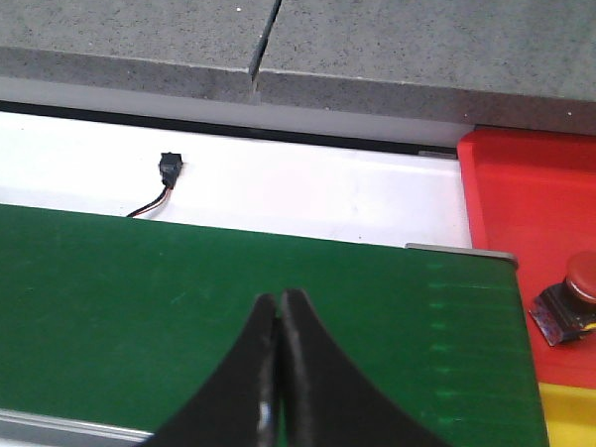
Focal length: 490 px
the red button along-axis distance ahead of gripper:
20.8cm
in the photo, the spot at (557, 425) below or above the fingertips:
below
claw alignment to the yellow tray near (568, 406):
19.5cm to the right, 18.0cm down
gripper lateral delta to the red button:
20.8cm to the right
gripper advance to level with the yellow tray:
16.7cm
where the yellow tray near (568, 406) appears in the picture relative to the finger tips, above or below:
below
